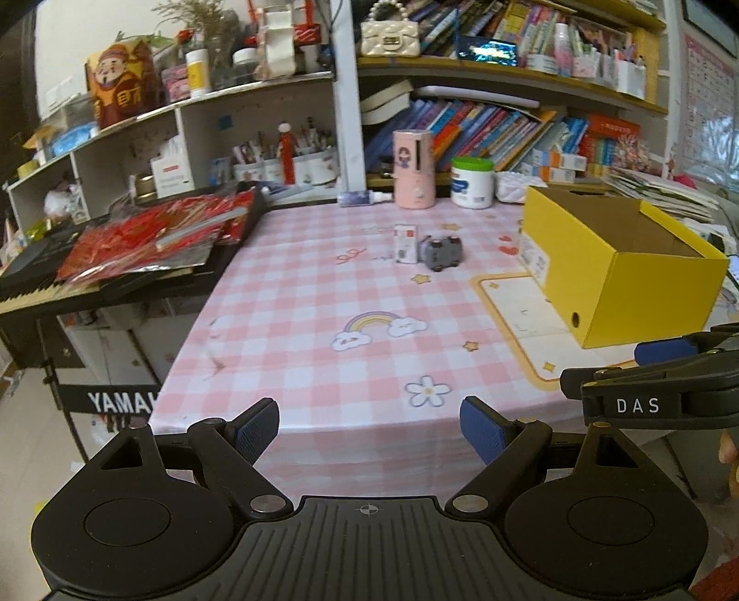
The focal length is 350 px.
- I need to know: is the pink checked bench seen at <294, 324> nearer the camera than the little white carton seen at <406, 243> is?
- Yes.
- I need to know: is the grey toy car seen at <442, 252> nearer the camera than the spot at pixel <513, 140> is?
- Yes.
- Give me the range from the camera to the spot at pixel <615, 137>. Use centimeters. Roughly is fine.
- 77 centimeters.
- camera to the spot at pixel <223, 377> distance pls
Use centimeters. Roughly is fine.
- 33 centimeters.
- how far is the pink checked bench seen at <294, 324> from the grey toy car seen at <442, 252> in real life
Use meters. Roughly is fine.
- 0.22 meters.
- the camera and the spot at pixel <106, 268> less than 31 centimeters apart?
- No.
